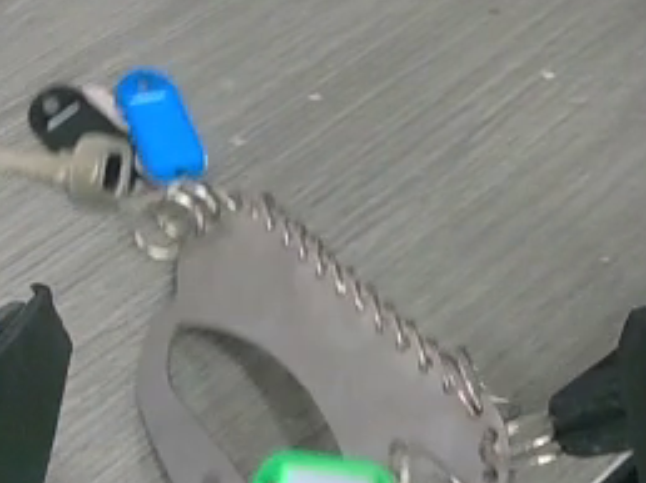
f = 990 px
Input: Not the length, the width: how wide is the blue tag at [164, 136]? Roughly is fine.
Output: It's about 2cm across.
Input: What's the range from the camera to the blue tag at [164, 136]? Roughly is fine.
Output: 34cm from the camera.
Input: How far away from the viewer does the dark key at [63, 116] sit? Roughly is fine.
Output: Its depth is about 35cm.
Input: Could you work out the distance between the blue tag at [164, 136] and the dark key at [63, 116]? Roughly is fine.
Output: About 4cm apart.
